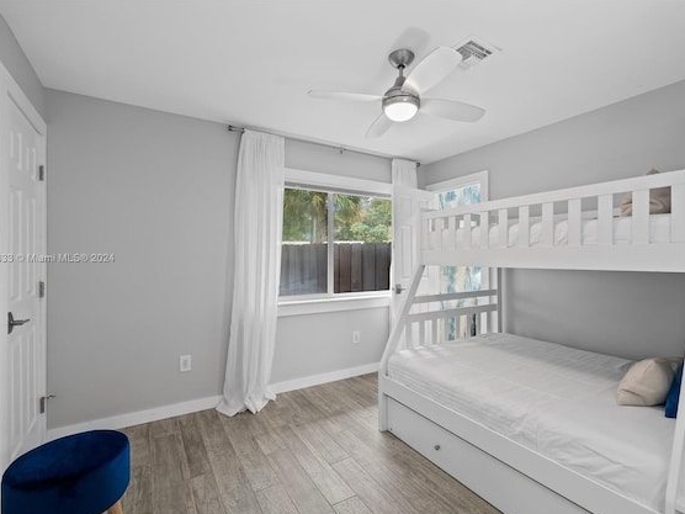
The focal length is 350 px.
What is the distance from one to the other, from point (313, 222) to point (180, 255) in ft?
4.41

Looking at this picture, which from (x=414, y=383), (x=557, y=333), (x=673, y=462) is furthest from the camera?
(x=557, y=333)

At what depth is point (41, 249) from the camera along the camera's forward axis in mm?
2355

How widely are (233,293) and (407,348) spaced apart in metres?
1.58

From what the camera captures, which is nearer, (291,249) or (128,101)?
(128,101)

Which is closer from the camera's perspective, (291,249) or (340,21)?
(340,21)

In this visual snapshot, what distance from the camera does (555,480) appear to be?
4.89 ft

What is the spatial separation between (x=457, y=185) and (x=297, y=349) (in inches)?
97.7

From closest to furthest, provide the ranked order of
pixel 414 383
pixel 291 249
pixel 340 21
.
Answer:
pixel 340 21
pixel 414 383
pixel 291 249

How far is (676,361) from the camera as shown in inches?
70.1

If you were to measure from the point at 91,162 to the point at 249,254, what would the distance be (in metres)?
1.31

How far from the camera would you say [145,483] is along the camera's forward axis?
2.03 m

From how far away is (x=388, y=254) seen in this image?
4.15m

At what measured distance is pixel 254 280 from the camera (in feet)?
10.1

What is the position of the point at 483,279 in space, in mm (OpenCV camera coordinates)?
(1473, 233, 3585)

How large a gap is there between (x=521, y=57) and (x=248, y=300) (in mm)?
2625

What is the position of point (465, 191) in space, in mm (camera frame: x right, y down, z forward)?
(1405, -744, 3946)

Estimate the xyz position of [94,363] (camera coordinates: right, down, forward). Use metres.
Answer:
(-1.81, 0.77, 2.58)

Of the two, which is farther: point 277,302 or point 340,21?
point 277,302

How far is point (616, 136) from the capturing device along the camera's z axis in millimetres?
2578

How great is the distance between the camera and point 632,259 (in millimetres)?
1541

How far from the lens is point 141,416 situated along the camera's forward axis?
273 cm

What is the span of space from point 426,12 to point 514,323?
8.96 ft
